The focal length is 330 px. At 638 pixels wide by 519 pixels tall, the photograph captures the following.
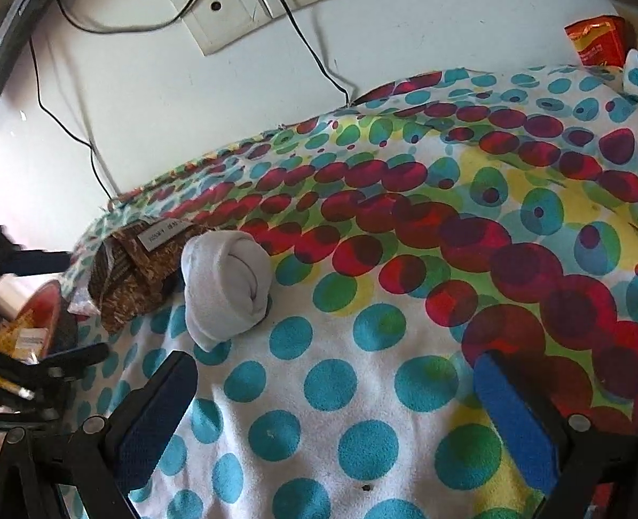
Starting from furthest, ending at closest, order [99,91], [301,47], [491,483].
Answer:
[99,91]
[301,47]
[491,483]

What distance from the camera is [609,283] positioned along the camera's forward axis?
97 millimetres

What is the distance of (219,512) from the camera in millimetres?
109

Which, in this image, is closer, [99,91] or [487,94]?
[487,94]

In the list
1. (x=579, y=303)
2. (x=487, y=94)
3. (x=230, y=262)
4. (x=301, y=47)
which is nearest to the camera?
(x=579, y=303)

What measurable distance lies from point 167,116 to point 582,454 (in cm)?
44.4

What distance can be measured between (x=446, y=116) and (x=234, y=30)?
21.4 centimetres

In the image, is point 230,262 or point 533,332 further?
point 230,262

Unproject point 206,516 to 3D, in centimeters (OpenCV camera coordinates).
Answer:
(-5.3, 11.6, 10.9)

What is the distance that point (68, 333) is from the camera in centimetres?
24.7

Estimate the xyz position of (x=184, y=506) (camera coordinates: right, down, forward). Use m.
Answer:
(-0.067, 0.118, 0.116)

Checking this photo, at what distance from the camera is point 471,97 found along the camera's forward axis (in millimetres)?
232

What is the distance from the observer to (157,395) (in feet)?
0.269

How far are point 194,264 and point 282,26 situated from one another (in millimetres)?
244

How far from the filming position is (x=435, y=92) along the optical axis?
255 millimetres

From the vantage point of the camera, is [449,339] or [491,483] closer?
[491,483]

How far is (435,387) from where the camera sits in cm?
11.2

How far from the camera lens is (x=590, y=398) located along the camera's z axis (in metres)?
0.079

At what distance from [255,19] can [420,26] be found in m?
0.152

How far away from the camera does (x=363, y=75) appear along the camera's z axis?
284mm

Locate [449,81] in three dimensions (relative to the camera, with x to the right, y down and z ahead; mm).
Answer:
(120, -166, 256)

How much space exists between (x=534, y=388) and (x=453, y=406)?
3.5 cm

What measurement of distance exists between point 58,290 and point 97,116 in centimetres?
24.1
